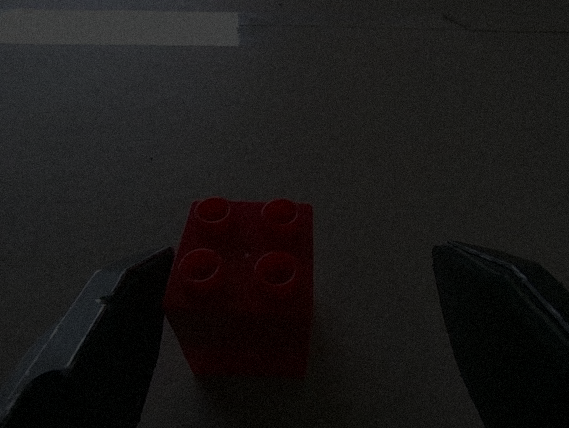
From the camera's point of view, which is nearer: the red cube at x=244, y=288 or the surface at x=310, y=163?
The red cube at x=244, y=288.
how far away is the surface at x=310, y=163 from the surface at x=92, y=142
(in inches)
3.9 inches.
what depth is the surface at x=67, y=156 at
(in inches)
6.3 inches.
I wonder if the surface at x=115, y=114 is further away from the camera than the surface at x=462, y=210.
Yes.
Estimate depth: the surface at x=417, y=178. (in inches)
6.1 inches.
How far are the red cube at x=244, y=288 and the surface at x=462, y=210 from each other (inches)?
3.9 inches.
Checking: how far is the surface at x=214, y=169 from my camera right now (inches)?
6.2 inches.
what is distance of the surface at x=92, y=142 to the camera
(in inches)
6.6 inches.
